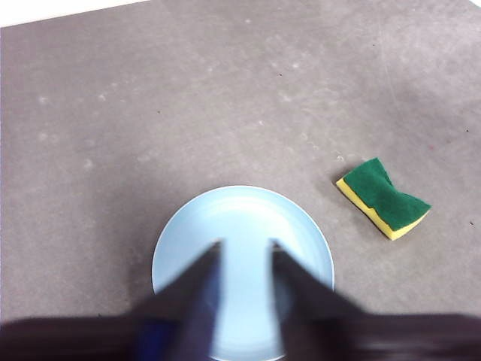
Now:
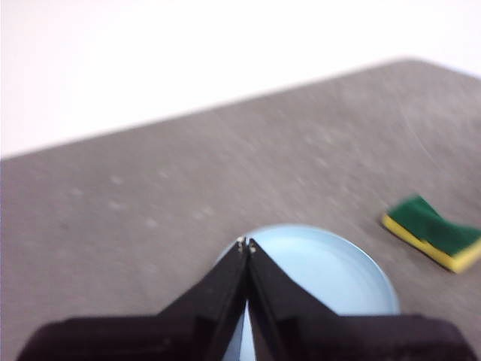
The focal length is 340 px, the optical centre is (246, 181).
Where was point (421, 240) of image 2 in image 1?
[368, 206]
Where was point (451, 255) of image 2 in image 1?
[392, 227]
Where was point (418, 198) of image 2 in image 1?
[375, 160]
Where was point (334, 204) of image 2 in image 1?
[290, 154]
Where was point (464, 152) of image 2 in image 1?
[429, 99]
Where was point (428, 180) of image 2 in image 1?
[388, 132]
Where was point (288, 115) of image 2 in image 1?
[255, 24]
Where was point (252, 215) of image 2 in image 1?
[203, 161]
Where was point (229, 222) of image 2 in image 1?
[178, 170]
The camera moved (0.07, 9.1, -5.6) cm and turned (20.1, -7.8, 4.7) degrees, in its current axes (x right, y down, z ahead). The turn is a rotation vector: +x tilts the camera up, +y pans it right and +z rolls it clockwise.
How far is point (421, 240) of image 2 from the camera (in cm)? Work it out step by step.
Same point in image 1: (368, 206)
Lens distortion: small
Corrected for the turn = (368, 206) rotated by (-20.1, 7.8, -4.7) degrees = (445, 326)
Shift in y = 326 - 240 = 86 px
Pixels from centre = 326 - 181 = 145 px
Depth = (focal length * move down - pixels from centre * move ahead) / shift = (340 * 9.1 - 145 * (-5.6)) / 86 = (3094 - (-812)) / 86 = 3906 / 86 = 45.4 cm
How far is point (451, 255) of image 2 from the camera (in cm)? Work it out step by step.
Same point in image 1: (392, 227)
Lens distortion: small
Corrected for the turn = (392, 227) rotated by (-20.1, 7.8, -4.7) degrees = (482, 352)
Shift in y = 352 - 255 = 97 px
Pixels from centre = 352 - 181 = 171 px
Depth = (focal length * move down - pixels from centre * move ahead) / shift = (340 * 9.1 - 171 * (-5.6)) / 97 = (3094 - (-957.6)) / 97 = 4051.6 / 97 = 41.8 cm
